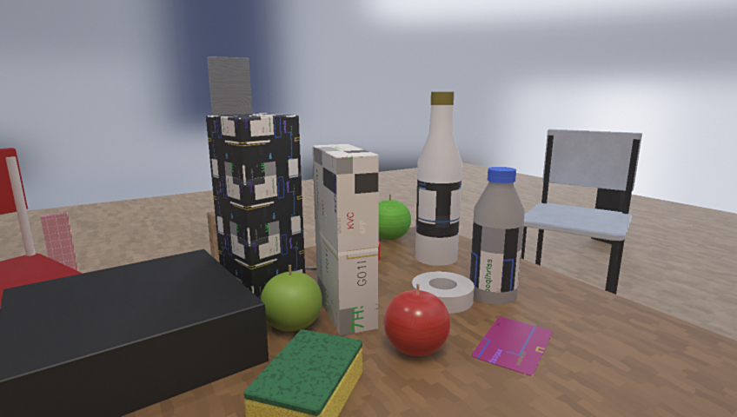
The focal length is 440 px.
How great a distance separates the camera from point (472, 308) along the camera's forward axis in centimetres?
48.2

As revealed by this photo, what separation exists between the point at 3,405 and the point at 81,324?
2.85 inches

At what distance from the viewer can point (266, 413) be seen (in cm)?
29.9

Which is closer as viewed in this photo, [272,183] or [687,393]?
[687,393]

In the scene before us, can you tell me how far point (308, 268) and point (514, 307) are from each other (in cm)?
26.3

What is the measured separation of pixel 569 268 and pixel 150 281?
8.812 feet

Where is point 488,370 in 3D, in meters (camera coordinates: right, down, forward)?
(0.102, 0.138, 0.375)

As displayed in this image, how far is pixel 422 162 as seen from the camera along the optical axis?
0.58m

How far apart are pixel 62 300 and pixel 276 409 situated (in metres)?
0.23

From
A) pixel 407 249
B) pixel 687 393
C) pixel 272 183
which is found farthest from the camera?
pixel 407 249

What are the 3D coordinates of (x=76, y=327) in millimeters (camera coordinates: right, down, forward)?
(-224, 91, 336)

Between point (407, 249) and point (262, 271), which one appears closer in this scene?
point (262, 271)

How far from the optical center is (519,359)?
0.39 metres

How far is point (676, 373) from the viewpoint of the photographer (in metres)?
0.37

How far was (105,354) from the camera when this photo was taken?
307mm

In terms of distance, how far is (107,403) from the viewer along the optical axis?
314 millimetres

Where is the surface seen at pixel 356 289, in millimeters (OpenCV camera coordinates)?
(-11, 78, 422)

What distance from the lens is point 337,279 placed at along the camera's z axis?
16.39 inches

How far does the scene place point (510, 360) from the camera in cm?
38.7

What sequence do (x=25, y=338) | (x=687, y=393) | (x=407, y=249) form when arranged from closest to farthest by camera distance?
(x=25, y=338), (x=687, y=393), (x=407, y=249)

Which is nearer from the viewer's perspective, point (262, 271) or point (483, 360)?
point (483, 360)

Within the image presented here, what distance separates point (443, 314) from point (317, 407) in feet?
0.47

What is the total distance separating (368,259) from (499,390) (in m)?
0.16
